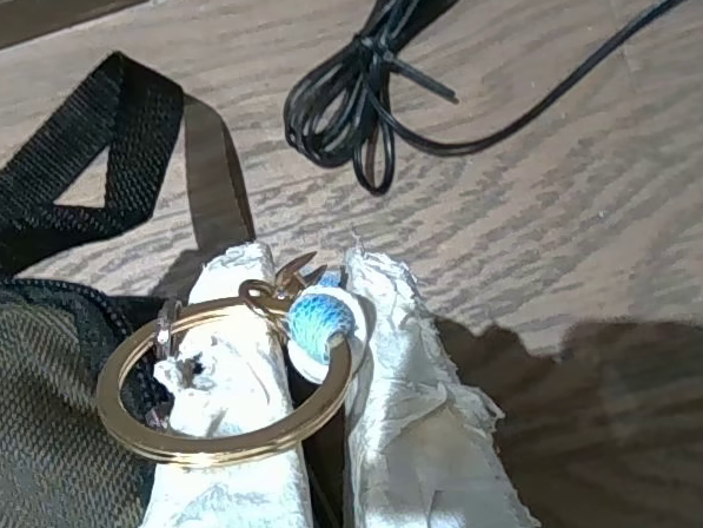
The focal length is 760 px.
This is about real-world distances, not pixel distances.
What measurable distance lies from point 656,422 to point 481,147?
12.6cm

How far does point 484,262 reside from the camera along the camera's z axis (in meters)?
0.314

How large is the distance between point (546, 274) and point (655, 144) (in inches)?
2.58

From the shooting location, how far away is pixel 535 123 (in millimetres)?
324

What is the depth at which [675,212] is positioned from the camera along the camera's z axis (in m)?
0.310

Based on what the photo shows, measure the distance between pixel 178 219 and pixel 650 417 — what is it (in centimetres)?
20.7

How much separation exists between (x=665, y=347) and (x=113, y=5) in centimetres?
28.0

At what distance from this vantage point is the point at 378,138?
0.329m

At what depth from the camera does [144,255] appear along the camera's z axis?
32.8cm

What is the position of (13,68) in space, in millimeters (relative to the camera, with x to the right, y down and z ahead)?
(-165, -96, 354)

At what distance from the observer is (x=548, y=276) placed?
311mm

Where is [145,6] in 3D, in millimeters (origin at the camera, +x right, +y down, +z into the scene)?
(-98, -122, 354)

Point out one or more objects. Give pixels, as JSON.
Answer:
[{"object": "gold key ring", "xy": [221, 390]}, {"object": "bundled black cable", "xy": [363, 94]}]

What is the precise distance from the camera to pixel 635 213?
312 mm

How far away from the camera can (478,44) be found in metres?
0.334
